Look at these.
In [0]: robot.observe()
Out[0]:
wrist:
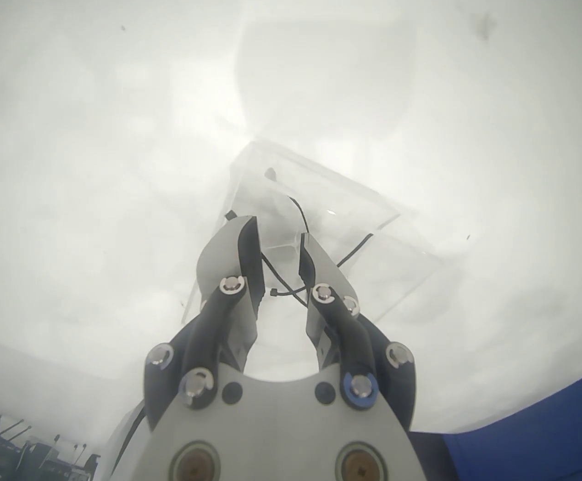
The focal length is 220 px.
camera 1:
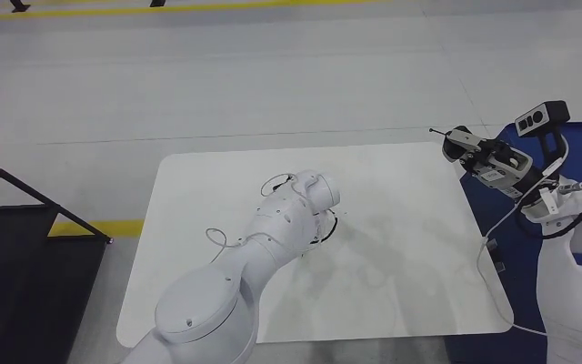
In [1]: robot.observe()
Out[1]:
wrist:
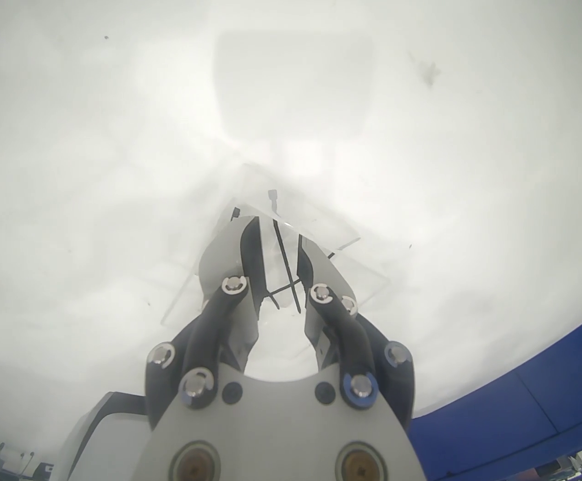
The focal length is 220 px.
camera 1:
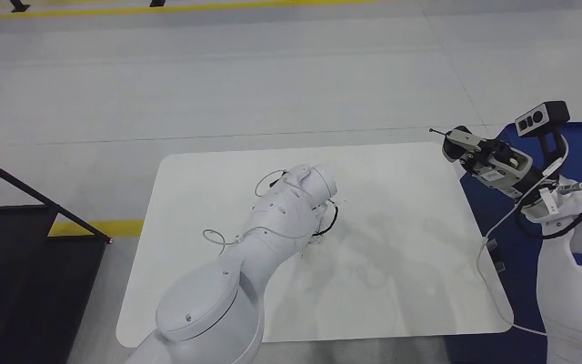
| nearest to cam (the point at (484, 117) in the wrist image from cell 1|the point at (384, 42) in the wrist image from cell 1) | the point at (384, 42) in the wrist image from cell 1 |
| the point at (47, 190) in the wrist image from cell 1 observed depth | 111 mm |
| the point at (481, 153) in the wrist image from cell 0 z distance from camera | 108 mm |
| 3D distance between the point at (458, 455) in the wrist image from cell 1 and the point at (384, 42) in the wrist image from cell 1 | 683 mm |
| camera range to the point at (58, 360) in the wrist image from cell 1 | 206 mm |
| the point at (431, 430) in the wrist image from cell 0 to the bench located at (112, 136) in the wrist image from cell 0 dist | 574 mm |
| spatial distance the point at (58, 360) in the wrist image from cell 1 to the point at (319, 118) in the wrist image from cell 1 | 337 mm |
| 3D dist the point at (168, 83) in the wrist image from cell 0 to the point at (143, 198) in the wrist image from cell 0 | 62 mm |
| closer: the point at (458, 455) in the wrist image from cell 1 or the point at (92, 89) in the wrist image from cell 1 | the point at (92, 89) in the wrist image from cell 1 |
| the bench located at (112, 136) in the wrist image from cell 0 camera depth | 102 mm |
